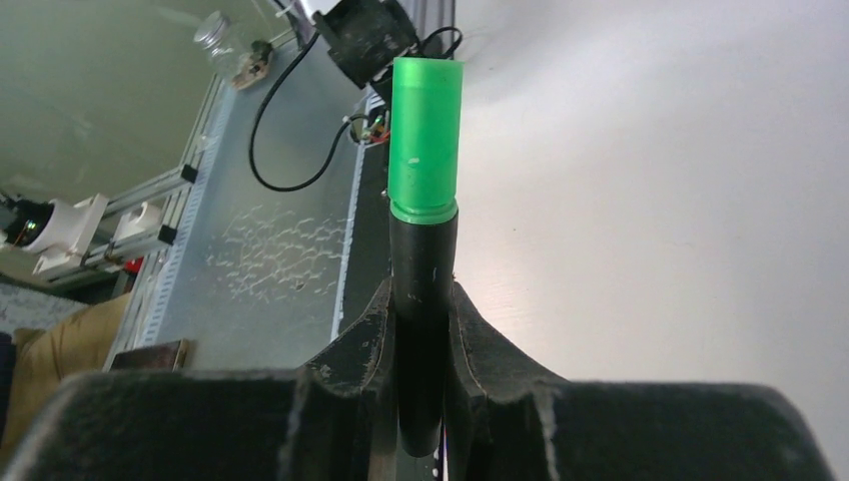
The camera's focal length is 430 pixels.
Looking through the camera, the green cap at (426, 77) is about 3.3 inches away.
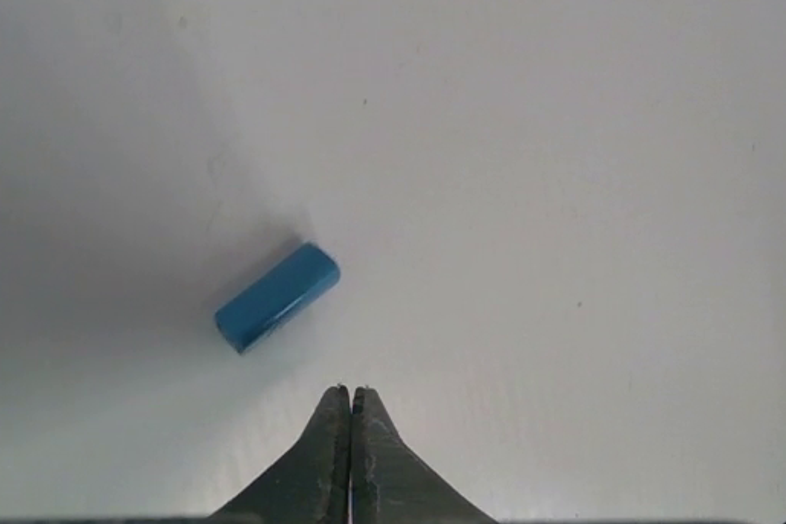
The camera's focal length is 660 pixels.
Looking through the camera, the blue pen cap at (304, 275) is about 6.2 inches away.
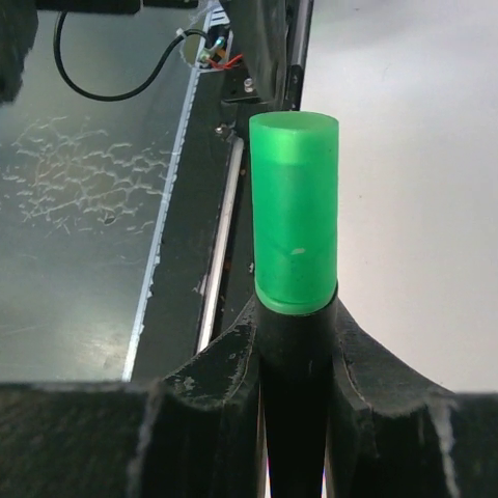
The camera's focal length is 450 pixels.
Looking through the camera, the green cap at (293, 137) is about 2.8 inches away.
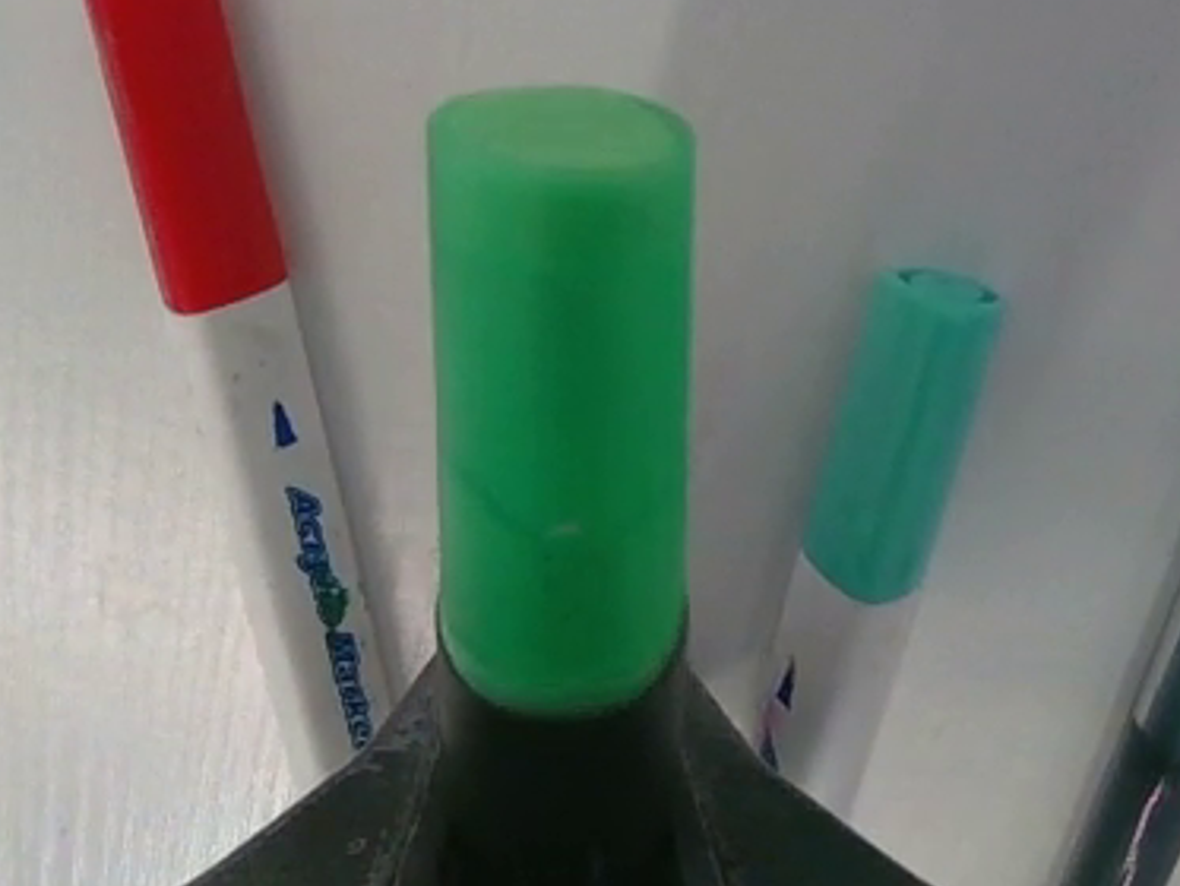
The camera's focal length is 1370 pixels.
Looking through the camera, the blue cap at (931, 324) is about 4.9 inches away.
